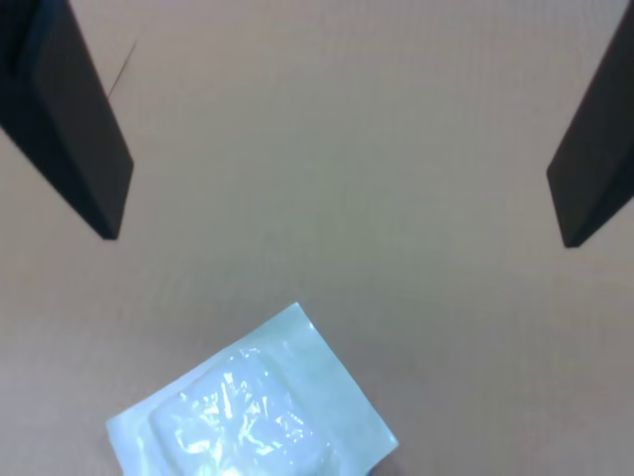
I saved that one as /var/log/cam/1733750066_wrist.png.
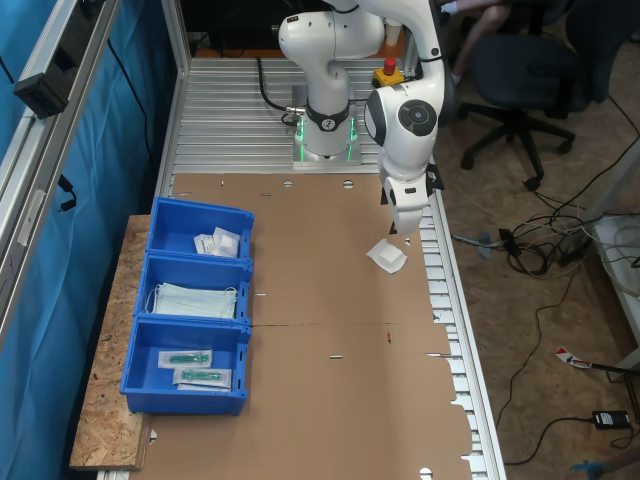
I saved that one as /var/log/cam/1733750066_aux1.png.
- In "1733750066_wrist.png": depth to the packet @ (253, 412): 21 cm
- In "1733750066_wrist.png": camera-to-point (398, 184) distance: 30 cm
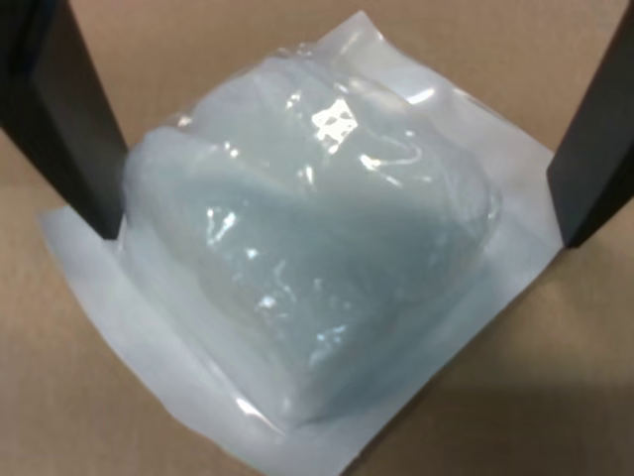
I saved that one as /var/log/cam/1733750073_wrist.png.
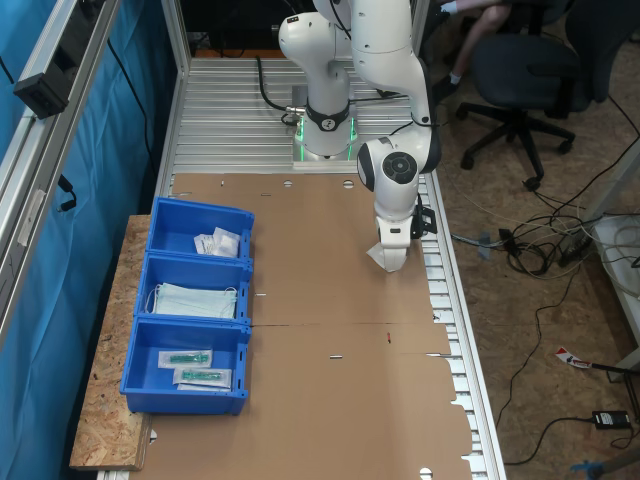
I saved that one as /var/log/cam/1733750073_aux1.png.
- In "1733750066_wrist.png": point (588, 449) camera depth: 24 cm
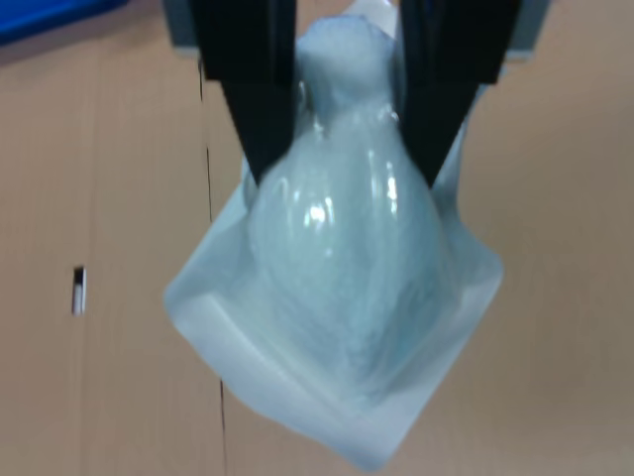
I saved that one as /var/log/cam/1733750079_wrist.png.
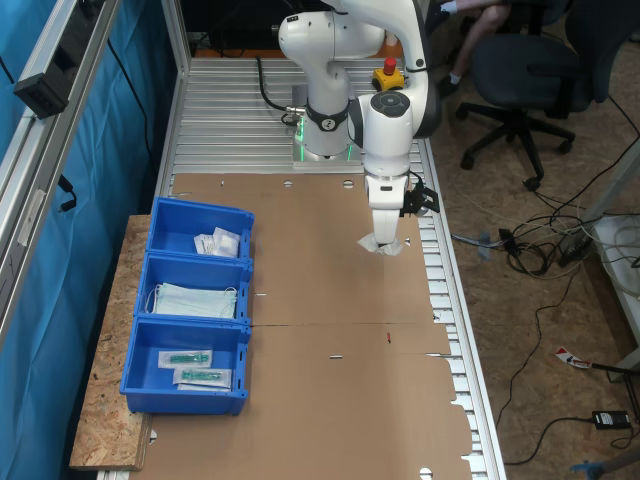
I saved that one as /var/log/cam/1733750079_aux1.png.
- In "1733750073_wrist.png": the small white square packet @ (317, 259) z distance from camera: 9 cm
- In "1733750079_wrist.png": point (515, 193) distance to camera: 31 cm
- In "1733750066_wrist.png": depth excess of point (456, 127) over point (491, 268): 4 cm
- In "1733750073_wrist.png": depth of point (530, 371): 11 cm
